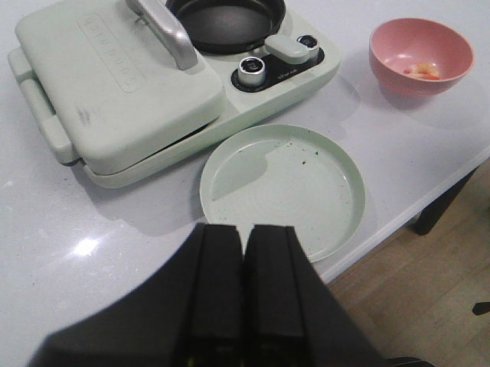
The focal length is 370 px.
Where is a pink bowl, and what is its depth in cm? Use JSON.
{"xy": [403, 42], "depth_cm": 55.5}
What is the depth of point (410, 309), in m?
1.134
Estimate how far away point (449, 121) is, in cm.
50.5
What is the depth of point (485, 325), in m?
1.110
